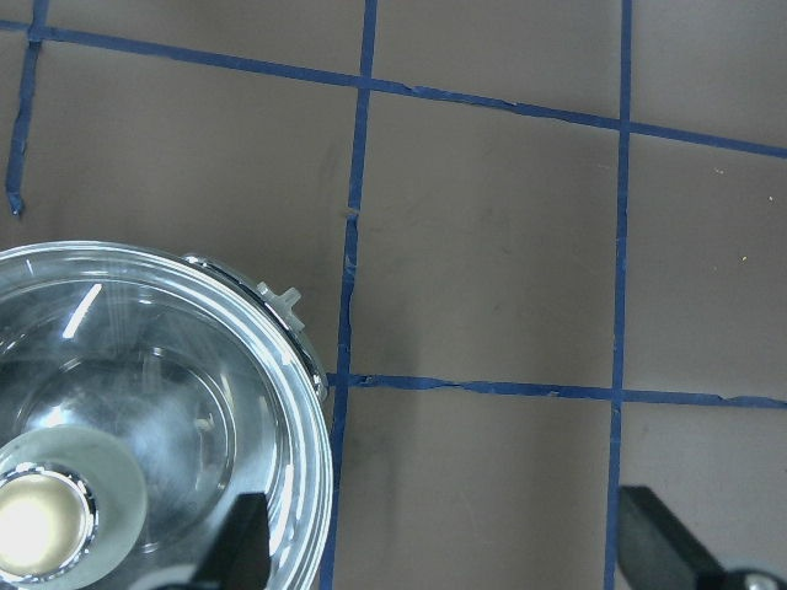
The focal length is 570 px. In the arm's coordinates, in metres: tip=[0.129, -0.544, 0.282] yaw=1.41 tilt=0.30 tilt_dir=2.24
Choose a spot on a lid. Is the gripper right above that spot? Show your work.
Lid: at (161, 392)
Going straight down, the gripper lands at: (339, 418)
Error right in the picture ≈ -0.120 m
Error up in the picture ≈ 0.024 m
Picture right, in the arm's axes = (cos(yaw), sin(yaw)) = (cos(1.41), sin(1.41)) = (0.160, 0.987)
Picture up, in the arm's axes = (-sin(yaw), cos(yaw)) = (-0.987, 0.160)
Move = error right × picture right + error up × picture up = -0.120 × (0.160, 0.987) + 0.024 × (-0.987, 0.160) = (-0.043, -0.115) m
Target = tip + move = (0.129, -0.544) + (-0.043, -0.115) = (0.086, -0.659) m
Length of the move = √((-0.043)² + (-0.115)²) = 0.123 m
Lined up (within 0.02 m)? 0.123 ≥ 0.02, so no
